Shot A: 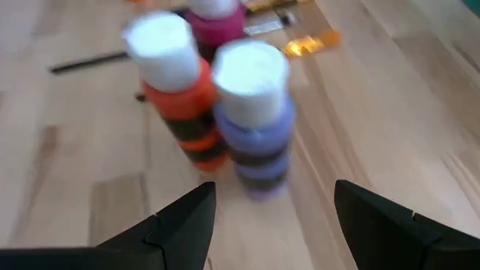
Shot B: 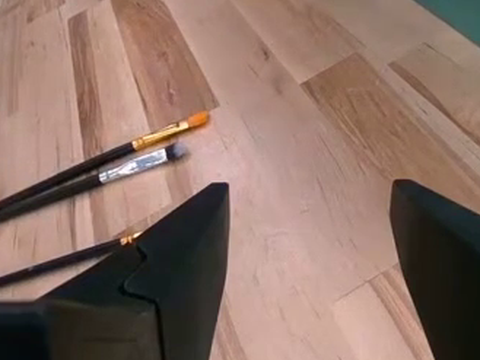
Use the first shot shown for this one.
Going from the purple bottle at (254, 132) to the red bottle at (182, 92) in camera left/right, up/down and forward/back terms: 33 mm to the left, 19 mm up and 8 mm forward.
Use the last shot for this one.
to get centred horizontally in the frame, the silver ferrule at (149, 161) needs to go right.
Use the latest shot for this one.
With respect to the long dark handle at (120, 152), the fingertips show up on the right side of the frame.
